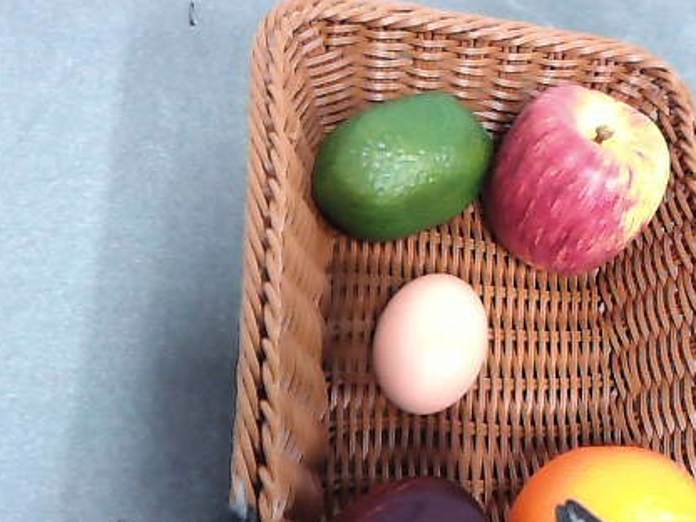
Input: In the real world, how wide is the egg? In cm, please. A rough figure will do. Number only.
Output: 4
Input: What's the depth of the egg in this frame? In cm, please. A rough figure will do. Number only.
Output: 28
